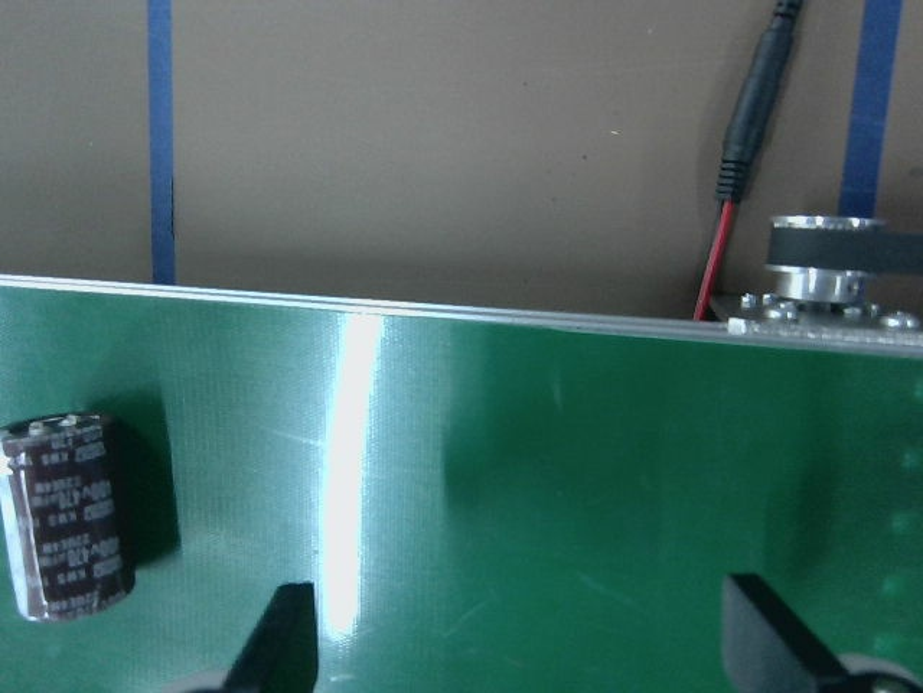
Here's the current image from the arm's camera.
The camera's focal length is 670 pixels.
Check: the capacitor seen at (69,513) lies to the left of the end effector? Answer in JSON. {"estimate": true}
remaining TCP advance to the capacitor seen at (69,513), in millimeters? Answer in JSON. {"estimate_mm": 26}
